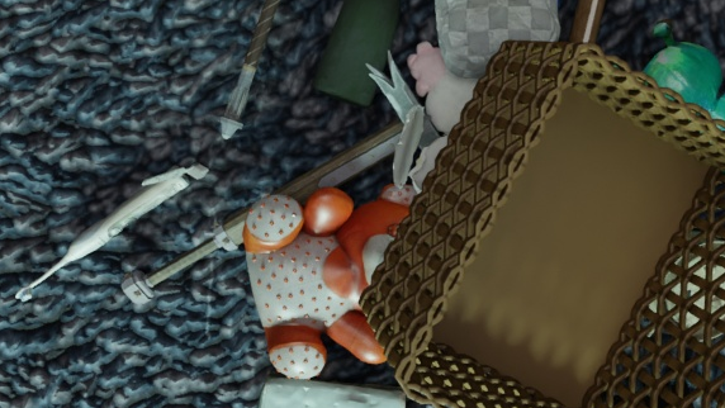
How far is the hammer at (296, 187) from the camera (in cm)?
103.0
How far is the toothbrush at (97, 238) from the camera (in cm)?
104.6
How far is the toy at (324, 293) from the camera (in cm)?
100.4
